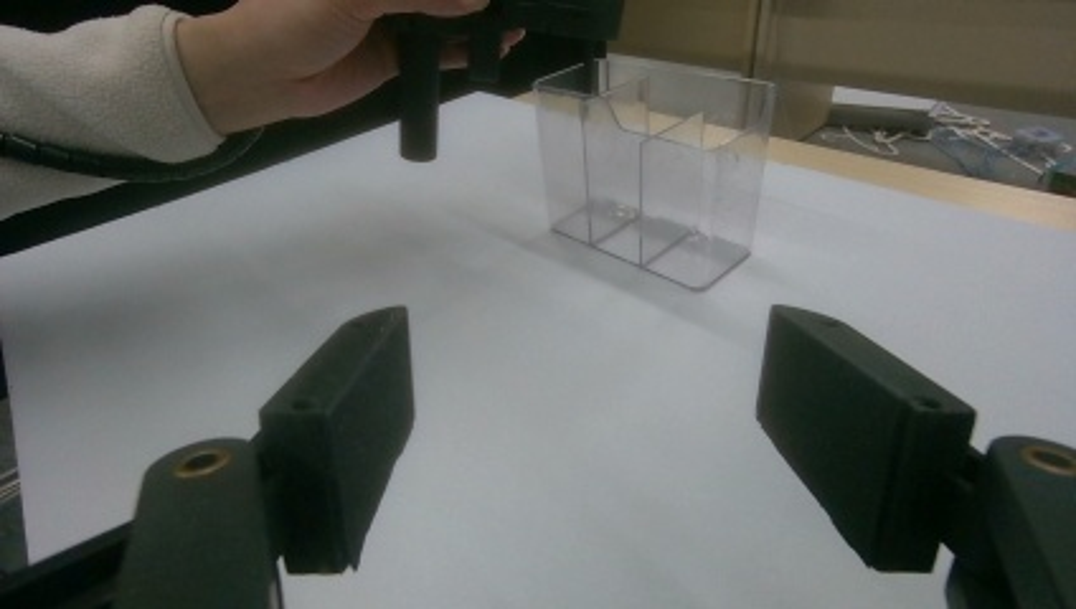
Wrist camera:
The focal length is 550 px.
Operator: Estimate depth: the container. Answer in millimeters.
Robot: 291 millimetres
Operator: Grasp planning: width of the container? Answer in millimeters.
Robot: 133 millimetres
